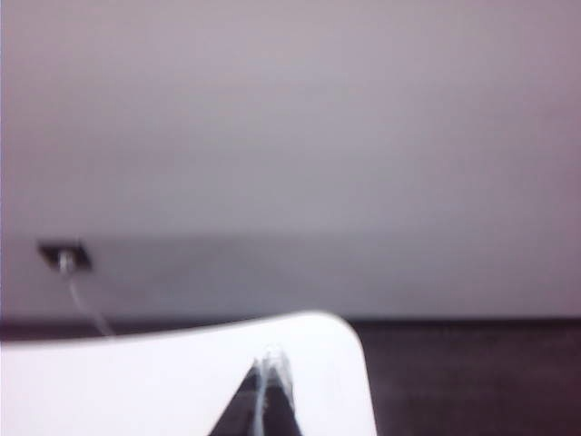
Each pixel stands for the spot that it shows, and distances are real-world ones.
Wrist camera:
Q1. Any idea how far point x=100, y=144 is from point x=372, y=339?
A1. Best guess: 847 mm.

Q2. Any idea how far point x=330, y=166 is from point x=97, y=158?
A2. Best guess: 381 mm.

Q3. Any idea how far point x=415, y=95 is from point x=240, y=111?
A3. Best guess: 256 mm.

Q4. I need to know if point x=100, y=144 is closer than 1200 mm to the camera. (Y/N)
A4. Y

Q5. which is nearer, point x=415, y=95 or point x=421, y=220
A5. Point x=415, y=95, it seems.

Q6. how far away is point x=330, y=166 from the camera in this shot
A6. Estimated at 696 mm.

Q7. distance camera point x=372, y=339
A7. The depth is 1144 mm.

